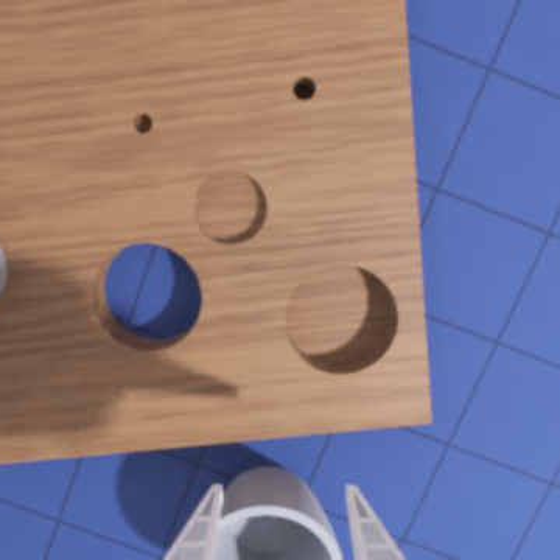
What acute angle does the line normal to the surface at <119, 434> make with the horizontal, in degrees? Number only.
90
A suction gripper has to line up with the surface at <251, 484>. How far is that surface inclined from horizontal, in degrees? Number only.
79
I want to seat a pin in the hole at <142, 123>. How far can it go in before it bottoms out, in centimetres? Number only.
0.6
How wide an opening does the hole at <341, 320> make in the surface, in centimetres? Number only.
4.0
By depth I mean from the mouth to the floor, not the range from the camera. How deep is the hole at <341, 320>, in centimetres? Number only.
1.2
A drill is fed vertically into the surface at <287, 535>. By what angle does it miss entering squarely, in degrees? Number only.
1
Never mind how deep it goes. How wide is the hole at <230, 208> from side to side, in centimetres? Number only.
2.5
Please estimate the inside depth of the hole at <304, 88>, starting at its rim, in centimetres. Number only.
1.2
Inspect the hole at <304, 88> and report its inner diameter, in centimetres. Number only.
0.8
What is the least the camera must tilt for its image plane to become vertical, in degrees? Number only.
80
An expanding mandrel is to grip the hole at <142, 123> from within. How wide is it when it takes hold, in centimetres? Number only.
0.7
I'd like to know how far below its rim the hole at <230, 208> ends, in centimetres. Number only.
0.4
